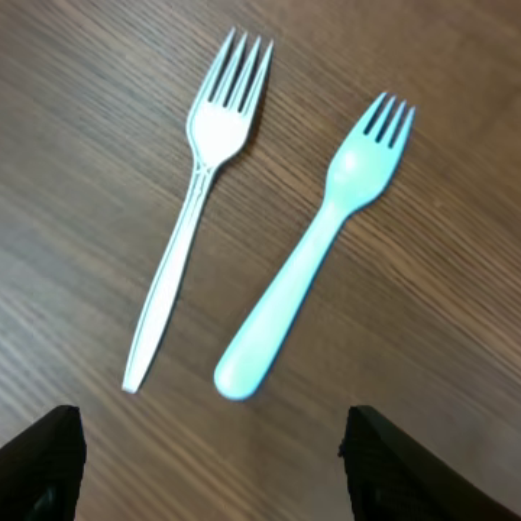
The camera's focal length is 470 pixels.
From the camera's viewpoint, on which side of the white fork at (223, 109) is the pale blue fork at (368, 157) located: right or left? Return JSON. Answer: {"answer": "right"}
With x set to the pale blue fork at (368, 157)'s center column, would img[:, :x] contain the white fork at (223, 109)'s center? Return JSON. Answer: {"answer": "yes"}
